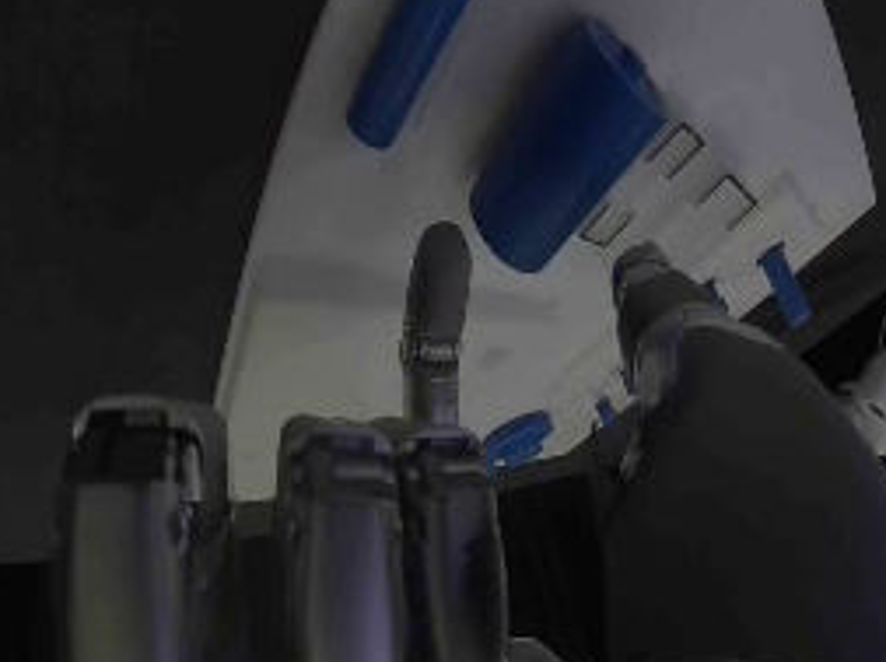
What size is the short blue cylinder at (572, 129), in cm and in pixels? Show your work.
Real size: about 6.1 cm
Edges: (485, 236), (636, 52)
Apparent size = sqrt((636 - 485)^2 + (236 - 52)^2) = 238 px
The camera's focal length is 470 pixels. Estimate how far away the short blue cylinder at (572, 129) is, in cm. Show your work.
Distance from the camera = focal length * real size / apparent size = 470 * 6.1 / 238 = 12.0 cm
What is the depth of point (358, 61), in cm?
10.4
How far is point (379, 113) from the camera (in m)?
0.103
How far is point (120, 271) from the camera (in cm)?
12.3
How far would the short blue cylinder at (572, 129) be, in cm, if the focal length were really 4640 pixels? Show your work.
Distance from the camera = focal length * real size / apparent size = 4640 * 6.1 / 238 = 118.9 cm
